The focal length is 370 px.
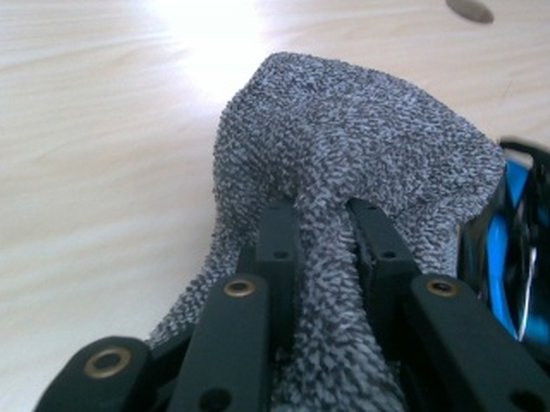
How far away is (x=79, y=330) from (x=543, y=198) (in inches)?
8.00

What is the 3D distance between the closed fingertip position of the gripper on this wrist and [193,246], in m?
0.073

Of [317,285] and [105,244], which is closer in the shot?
[317,285]

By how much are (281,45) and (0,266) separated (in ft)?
0.694

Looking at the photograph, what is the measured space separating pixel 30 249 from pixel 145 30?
0.163m

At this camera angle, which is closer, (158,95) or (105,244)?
(105,244)

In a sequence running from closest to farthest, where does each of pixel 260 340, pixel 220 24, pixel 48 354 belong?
pixel 260 340, pixel 48 354, pixel 220 24

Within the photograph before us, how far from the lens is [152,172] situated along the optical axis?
0.184 m

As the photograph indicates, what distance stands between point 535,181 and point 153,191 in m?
0.187

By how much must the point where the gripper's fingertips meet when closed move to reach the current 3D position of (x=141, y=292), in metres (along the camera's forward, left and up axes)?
(0.038, 0.066, -0.027)

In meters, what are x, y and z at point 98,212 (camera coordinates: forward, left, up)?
(0.168, 0.079, -0.003)

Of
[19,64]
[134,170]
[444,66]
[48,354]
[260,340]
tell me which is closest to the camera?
[260,340]

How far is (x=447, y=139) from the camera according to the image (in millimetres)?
110

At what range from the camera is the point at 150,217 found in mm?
171

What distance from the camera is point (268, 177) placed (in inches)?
3.88

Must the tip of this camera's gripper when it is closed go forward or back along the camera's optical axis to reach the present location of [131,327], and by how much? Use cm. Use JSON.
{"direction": "forward", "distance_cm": 3.1}

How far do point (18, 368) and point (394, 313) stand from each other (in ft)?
0.429

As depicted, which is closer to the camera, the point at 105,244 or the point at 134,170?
the point at 105,244

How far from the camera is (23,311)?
5.52 inches

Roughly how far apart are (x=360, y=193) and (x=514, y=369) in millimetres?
52

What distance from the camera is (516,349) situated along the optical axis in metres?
0.052

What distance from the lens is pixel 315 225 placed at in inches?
3.25

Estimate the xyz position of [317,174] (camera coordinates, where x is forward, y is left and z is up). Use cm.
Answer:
(8.8, -1.0, 0.7)

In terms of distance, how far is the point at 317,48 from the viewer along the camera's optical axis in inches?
10.55

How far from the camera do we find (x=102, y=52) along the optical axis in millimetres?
226

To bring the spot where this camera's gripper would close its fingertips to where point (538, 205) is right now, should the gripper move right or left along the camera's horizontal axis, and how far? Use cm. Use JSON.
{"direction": "right", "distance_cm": 11.2}

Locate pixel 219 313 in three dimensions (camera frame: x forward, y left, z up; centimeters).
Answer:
(6.1, 0.9, -1.7)
